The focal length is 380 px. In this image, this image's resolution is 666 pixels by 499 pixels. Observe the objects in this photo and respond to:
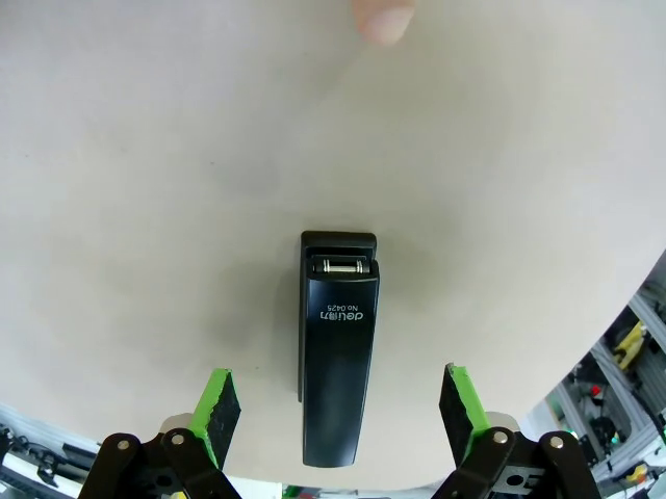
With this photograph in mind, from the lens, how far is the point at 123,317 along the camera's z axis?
0.201m

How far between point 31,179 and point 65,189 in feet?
0.078

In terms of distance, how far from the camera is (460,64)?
0.126 meters

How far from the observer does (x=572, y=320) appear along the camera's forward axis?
0.658 feet

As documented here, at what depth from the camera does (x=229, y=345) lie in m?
0.209

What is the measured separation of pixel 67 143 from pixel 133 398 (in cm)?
19.1

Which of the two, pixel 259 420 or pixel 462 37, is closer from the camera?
pixel 462 37

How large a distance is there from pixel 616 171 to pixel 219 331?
22.7 centimetres

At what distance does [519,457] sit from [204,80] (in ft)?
0.546

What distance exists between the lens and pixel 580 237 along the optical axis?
0.547 ft

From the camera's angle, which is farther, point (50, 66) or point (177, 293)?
point (177, 293)

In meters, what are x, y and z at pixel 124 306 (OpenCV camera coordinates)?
(-0.113, 0.025, 0.196)

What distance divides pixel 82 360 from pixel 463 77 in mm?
283

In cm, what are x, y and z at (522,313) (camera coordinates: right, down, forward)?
(11.5, 3.0, 19.7)

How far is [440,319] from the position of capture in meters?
0.199

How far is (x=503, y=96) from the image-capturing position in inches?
5.16

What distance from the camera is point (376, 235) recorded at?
169 millimetres

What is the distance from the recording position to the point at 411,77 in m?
0.130

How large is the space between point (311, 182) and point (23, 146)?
148mm

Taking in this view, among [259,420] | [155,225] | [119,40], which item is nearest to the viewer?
[119,40]

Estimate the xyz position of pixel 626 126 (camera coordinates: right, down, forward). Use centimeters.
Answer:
(14.4, -6.4, 13.0)

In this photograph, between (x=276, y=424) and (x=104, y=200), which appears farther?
(x=276, y=424)

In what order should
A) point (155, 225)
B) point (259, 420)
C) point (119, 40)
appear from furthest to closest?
point (259, 420), point (155, 225), point (119, 40)
